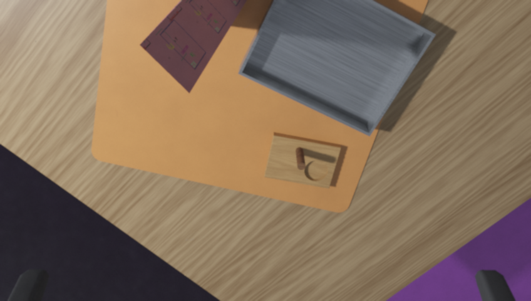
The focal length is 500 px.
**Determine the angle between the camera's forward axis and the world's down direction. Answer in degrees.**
26°

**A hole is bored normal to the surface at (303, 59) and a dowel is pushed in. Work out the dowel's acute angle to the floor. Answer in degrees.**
90°

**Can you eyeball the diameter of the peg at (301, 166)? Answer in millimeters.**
9 millimetres

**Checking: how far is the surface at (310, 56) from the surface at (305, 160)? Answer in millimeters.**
121 millimetres

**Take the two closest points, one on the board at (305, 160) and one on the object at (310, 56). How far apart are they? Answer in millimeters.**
32 millimetres

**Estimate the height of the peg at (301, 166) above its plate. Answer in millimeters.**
38 millimetres

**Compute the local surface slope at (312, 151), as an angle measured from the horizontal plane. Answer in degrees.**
0°

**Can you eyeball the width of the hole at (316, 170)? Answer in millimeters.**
28 millimetres

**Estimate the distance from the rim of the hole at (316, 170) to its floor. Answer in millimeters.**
5 millimetres

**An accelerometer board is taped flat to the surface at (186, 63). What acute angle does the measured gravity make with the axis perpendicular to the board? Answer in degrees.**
77°

